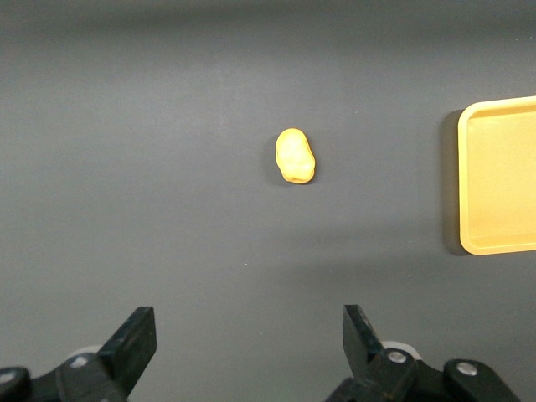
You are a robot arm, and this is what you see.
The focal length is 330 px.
To line up with the potato, the gripper must shift right.
Measured along the approach axis, the fingertips are short of the potato by 39.3 centimetres.
For the fingers to point right at the potato, the wrist-cam view says move up.
